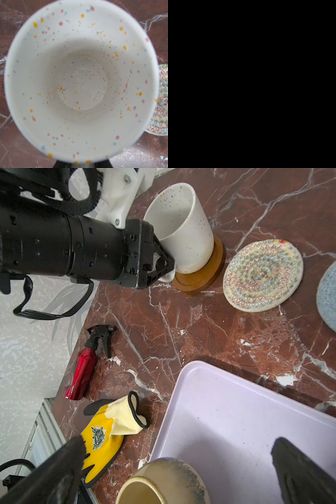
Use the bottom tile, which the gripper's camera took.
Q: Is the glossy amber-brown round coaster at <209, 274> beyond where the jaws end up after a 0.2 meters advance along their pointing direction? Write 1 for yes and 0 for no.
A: 1
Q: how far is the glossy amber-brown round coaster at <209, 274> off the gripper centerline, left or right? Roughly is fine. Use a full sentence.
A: The lateral shift required before the jaws line up with the glossy amber-brown round coaster at <209, 274> is 0.06 meters right.
